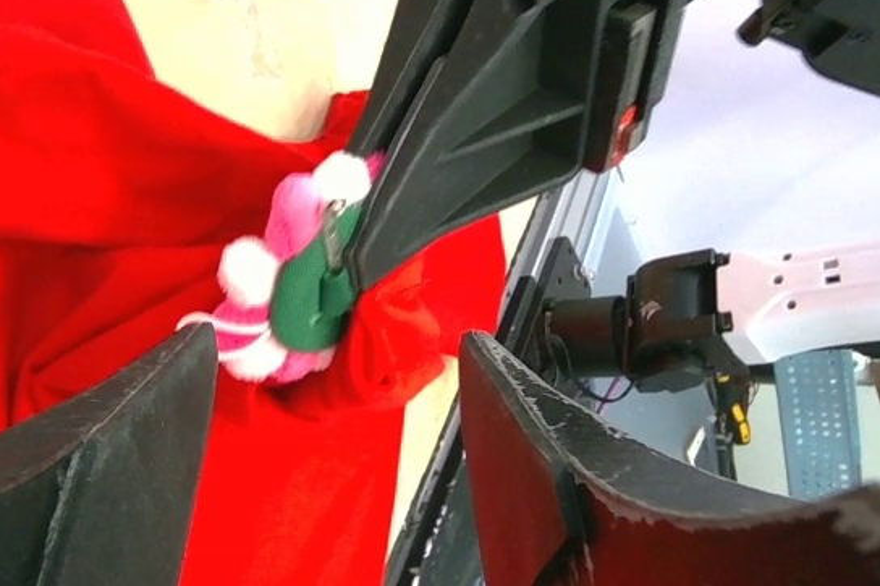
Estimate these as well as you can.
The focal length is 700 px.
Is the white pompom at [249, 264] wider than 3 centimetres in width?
nope
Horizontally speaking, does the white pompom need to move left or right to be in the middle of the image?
right
